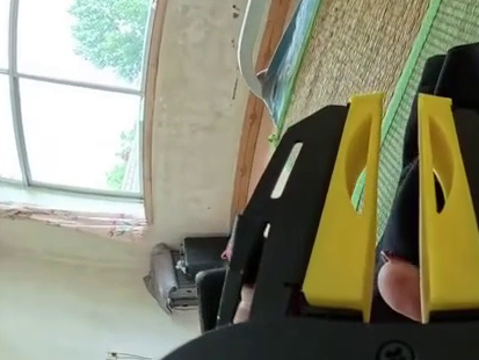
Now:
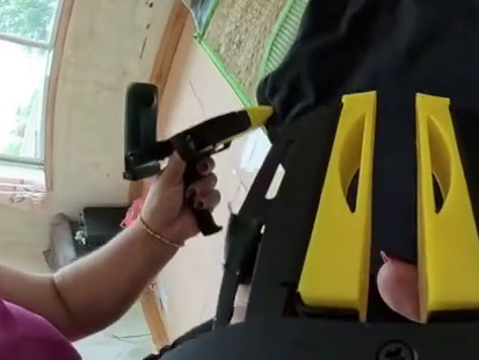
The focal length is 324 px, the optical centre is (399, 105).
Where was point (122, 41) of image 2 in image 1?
[213, 84]
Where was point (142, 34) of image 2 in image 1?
[232, 75]
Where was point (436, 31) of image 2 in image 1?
out of view
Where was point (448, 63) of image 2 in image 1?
out of view
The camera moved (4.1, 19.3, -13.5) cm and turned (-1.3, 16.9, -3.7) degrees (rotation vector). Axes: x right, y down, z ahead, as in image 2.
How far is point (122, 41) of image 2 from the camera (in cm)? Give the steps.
Same point in image 1: (213, 84)
Lens distortion: too large to triangulate
Estimated depth ≈ 226.9 cm
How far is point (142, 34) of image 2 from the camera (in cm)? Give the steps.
Same point in image 1: (232, 75)
Lens distortion: too large to triangulate
Estimated depth ≈ 238.5 cm
